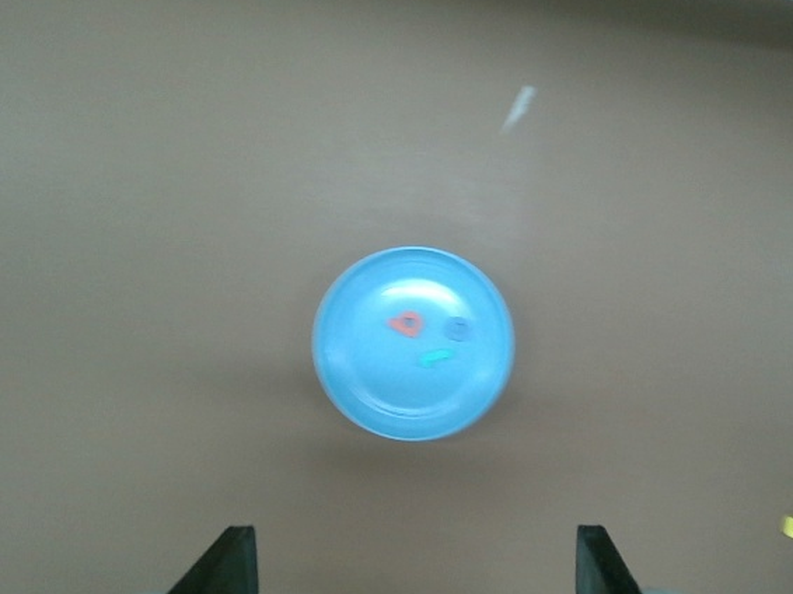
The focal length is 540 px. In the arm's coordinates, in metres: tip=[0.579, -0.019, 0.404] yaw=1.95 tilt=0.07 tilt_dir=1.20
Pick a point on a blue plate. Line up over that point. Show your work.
Blue plate: at (412, 341)
Going straight down, the gripper lands at: (423, 340)
Error right in the image ≈ -0.012 m
Error up in the image ≈ -0.001 m
Image right, in the arm's axes = (cos(yaw), sin(yaw)) = (cos(1.95), sin(1.95)) = (-0.370, 0.929)
Image up, in the arm's axes = (-sin(yaw), cos(yaw)) = (-0.929, -0.370)
Move = error right · image right + error up · image up = -0.012 · (-0.370, 0.929) + (-0.001) · (-0.929, -0.370) = (0.005, -0.011) m
Target = tip + move = (0.579, -0.019) + (0.005, -0.011) = (0.584, -0.030) m
Distance to move = √(0.005² + (-0.011)²) = 0.012 m
Lined up before moving (within 0.02 m)? 0.012 < 0.02, so yes
